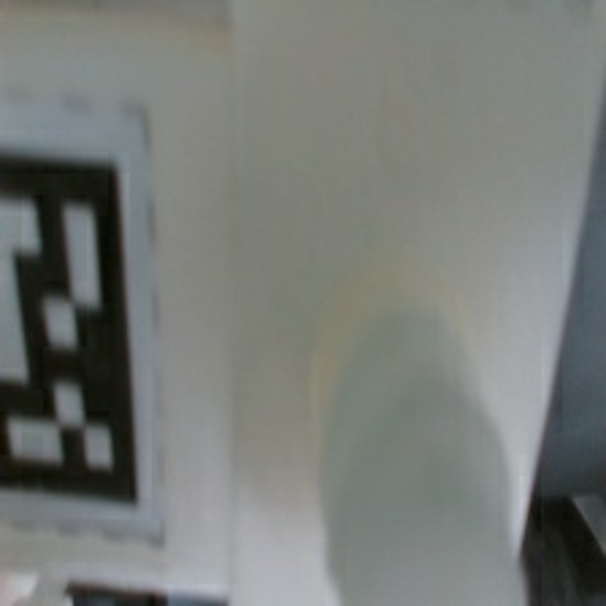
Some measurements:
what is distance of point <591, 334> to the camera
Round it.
16 cm or so.
